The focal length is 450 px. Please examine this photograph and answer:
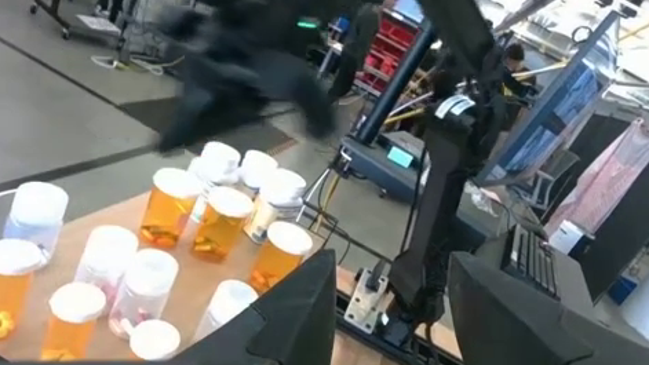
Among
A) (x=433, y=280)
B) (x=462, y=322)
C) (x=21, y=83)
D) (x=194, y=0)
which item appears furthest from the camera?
(x=21, y=83)

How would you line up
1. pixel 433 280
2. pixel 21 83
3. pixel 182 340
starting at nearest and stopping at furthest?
pixel 182 340, pixel 433 280, pixel 21 83

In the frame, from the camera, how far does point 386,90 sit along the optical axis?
3.758 feet

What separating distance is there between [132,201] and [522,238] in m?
1.06

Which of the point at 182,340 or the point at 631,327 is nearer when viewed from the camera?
the point at 182,340

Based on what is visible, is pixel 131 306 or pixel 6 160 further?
pixel 6 160

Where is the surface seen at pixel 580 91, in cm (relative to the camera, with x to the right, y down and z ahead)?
(61.7, -21.9, 103.4)

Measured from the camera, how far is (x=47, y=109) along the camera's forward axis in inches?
107.24

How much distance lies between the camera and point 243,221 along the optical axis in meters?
0.48

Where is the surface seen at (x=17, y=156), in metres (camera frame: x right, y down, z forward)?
(-1.454, -0.123, 2.206)

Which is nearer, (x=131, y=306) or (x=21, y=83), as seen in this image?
(x=131, y=306)

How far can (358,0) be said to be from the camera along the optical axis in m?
0.34

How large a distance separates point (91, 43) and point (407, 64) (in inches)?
147.68

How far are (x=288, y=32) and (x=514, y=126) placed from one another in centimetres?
81.3

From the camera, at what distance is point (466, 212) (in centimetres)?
104.5

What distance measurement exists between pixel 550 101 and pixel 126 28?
4038 mm

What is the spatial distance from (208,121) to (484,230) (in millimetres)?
839

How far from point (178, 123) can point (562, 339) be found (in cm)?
29.3

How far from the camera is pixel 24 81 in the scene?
9.515ft

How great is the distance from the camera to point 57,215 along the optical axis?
0.34 metres

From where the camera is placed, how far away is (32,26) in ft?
12.21

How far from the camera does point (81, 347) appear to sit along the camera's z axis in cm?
27.9

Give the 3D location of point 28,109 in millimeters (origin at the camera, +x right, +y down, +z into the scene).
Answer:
(-1665, -411, 2621)
